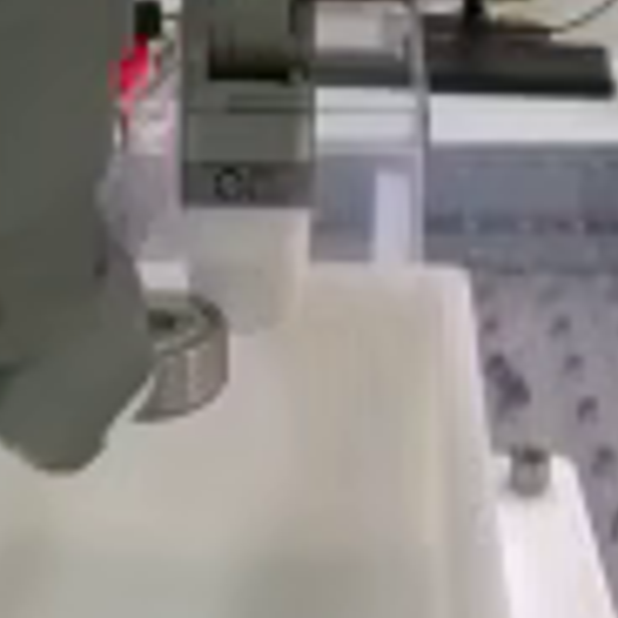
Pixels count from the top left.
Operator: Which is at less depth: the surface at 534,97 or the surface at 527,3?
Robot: The surface at 534,97.
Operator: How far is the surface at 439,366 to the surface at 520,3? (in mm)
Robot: About 1194 mm.
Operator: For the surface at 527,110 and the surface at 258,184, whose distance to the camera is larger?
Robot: The surface at 527,110.
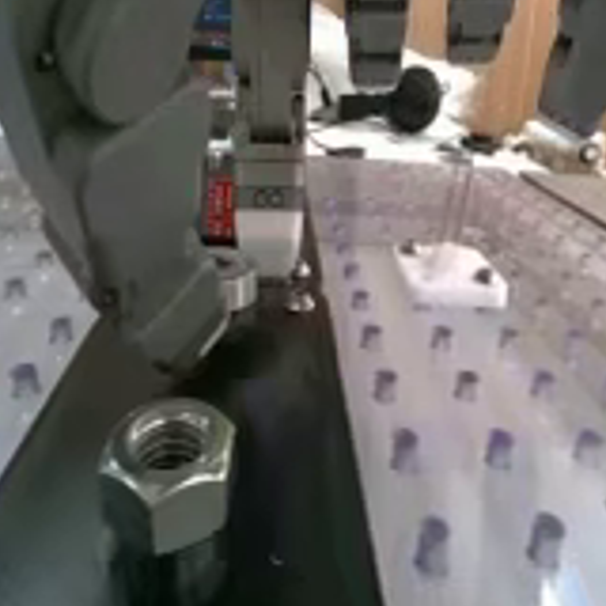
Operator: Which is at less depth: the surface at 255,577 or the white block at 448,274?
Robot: The surface at 255,577.
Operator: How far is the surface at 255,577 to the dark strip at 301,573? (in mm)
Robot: About 7 mm.
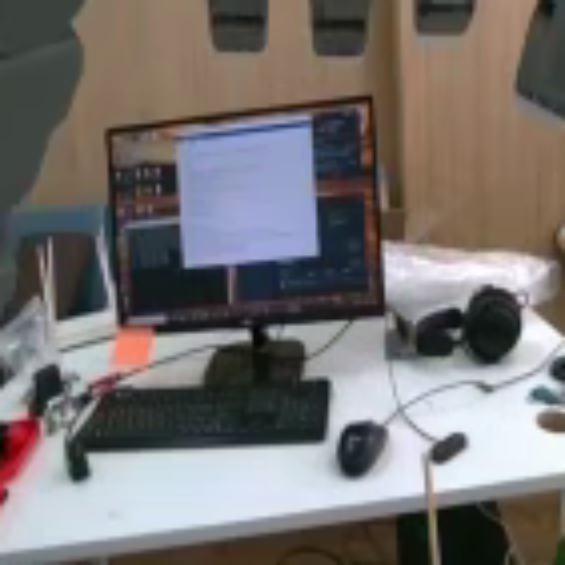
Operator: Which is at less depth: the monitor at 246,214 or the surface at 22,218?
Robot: The monitor at 246,214.
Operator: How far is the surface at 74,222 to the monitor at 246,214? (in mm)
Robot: About 1677 mm.
